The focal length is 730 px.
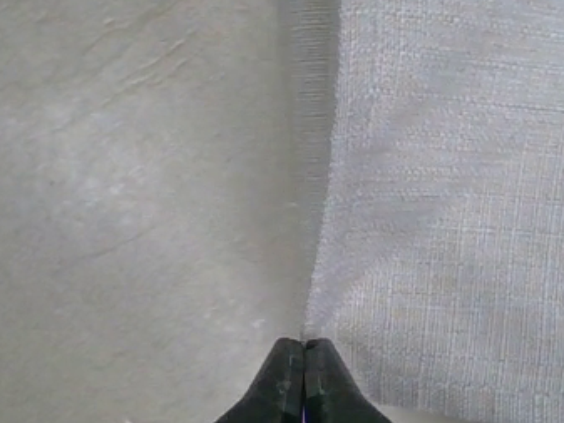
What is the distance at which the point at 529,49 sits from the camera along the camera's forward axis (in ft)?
0.543

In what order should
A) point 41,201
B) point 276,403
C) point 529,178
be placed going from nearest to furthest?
point 276,403 < point 529,178 < point 41,201

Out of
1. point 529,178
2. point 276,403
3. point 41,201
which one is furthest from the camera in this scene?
point 41,201

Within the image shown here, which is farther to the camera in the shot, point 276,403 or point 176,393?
point 176,393

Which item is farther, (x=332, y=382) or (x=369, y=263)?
(x=369, y=263)

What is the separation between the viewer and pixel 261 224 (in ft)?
0.598

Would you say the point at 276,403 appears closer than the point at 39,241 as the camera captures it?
Yes

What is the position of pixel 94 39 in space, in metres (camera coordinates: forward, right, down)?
(0.181, -0.045, -0.041)

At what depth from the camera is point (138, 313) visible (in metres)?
0.191

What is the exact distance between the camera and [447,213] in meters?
0.173

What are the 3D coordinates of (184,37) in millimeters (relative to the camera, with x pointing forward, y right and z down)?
(178, -23, -41)

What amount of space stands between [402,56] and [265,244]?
0.184ft

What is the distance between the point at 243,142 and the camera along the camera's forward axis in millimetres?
180

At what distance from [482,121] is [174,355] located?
9.8 cm

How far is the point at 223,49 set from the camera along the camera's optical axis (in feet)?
0.581

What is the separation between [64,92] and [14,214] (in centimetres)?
3.5

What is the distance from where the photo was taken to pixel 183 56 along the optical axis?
0.179 meters

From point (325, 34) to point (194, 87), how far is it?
34 millimetres

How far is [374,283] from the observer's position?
7.00 inches

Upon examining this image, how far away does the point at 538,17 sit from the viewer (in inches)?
6.47

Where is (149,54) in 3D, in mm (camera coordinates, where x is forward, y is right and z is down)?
(180, -32, -37)
